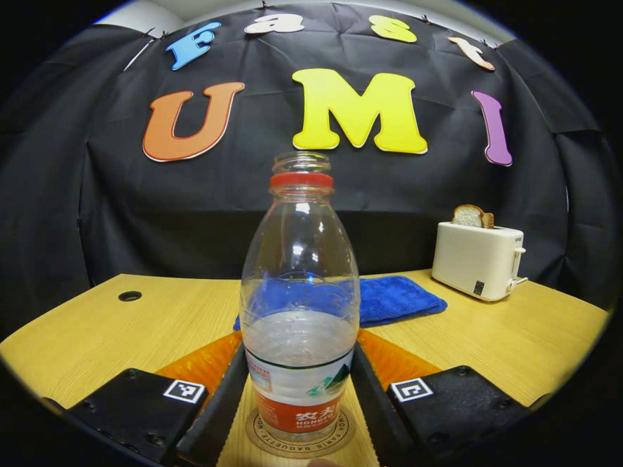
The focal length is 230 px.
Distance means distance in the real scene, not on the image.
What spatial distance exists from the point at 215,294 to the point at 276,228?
1.220 feet

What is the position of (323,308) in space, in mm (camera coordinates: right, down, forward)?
(5, 34, 84)

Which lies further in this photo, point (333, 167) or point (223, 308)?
point (333, 167)

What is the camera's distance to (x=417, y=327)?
27.4 cm

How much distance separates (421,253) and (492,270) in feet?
0.726

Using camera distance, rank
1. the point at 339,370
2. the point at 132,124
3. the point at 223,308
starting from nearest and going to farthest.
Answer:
the point at 339,370, the point at 223,308, the point at 132,124

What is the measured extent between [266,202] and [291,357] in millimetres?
414

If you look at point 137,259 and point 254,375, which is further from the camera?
point 137,259

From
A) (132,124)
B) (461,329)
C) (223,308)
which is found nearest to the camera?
(461,329)

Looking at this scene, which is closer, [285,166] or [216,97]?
[285,166]

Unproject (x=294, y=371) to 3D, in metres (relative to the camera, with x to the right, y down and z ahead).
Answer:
(-0.007, 0.066, 0.078)

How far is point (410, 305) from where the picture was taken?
1.030 feet

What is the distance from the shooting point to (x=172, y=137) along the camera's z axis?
0.446 metres

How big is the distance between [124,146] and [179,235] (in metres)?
0.364

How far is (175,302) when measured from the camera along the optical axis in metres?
0.332

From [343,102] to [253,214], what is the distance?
0.373 metres

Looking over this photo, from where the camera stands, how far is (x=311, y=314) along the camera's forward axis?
83 mm

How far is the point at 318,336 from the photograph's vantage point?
0.082 m

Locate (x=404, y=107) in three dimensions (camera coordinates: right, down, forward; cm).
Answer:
(24.4, -37.2, 46.1)

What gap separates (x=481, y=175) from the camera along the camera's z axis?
0.479 m

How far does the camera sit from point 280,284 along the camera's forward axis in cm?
8.4

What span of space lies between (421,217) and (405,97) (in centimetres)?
37.1

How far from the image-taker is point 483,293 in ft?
1.053
